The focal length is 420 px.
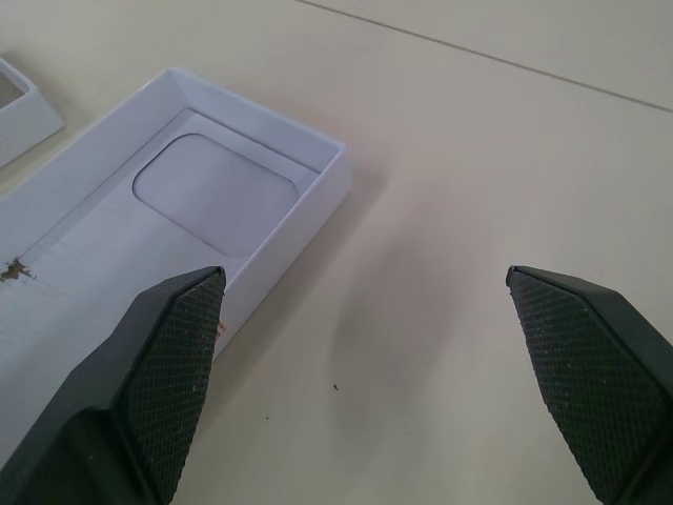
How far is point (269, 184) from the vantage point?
0.20 metres

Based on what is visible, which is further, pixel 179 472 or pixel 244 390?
pixel 244 390

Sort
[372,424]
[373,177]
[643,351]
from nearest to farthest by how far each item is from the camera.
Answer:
[643,351] < [372,424] < [373,177]

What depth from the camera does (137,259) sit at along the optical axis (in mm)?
192

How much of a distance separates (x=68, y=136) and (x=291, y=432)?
215 millimetres

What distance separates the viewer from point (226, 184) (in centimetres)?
20.8

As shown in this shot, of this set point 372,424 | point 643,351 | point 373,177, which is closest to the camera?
point 643,351

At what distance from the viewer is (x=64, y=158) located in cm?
20.1

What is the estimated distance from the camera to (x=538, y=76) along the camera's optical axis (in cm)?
21.7

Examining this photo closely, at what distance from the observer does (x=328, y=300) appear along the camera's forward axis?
0.16 meters

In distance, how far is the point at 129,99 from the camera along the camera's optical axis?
21.4 cm

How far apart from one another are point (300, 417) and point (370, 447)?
2.5 cm

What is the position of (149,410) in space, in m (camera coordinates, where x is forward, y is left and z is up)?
(0.062, 0.027, -0.024)

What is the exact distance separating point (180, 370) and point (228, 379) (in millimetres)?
83

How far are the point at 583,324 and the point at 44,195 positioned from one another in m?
0.23

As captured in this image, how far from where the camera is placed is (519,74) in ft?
0.72

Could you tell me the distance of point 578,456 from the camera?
0.07 meters

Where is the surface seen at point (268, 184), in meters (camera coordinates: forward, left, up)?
(0.205, 0.031, 0.033)

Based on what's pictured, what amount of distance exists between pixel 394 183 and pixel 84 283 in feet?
0.49

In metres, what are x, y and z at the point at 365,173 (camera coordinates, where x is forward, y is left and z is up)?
(0.195, -0.016, 0.037)

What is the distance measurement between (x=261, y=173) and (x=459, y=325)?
12.1 cm

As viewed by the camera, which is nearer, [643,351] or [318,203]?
[643,351]
